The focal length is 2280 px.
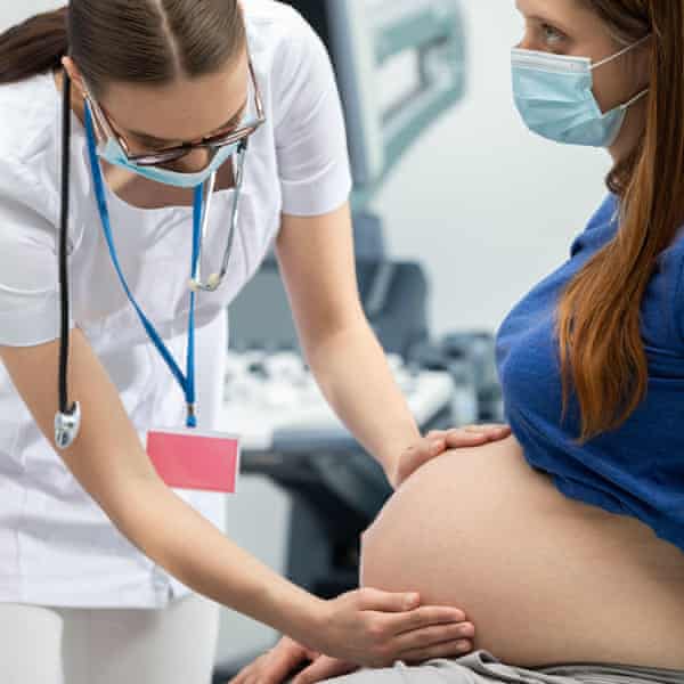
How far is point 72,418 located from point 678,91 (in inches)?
29.5

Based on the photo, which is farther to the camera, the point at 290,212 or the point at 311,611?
the point at 290,212

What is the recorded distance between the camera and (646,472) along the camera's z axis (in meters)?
2.37

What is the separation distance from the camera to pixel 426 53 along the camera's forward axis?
6.10m

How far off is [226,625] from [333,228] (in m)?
3.29

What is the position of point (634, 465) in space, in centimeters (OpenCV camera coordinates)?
(31, 13, 238)

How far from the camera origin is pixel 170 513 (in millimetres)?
2662

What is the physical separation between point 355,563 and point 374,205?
1.68 metres

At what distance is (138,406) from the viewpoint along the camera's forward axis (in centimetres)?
308

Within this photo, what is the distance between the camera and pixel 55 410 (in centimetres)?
260

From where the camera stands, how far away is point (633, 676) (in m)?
2.36

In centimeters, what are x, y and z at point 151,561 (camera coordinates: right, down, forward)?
(-26, 30, 307)

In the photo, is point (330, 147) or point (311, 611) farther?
point (330, 147)

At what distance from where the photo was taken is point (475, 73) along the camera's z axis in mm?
6987

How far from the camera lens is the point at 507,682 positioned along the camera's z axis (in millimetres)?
2382

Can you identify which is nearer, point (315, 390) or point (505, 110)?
point (315, 390)

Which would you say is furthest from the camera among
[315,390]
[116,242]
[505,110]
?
[505,110]

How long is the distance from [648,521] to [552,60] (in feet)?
1.75

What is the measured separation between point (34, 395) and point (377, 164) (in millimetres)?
2723

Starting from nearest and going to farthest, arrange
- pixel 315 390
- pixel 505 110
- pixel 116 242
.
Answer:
pixel 116 242
pixel 315 390
pixel 505 110

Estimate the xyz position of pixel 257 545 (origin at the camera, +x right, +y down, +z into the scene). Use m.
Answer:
(-0.24, 0.58, 6.47)

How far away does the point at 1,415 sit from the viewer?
9.62 feet

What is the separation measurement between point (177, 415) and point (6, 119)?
69cm
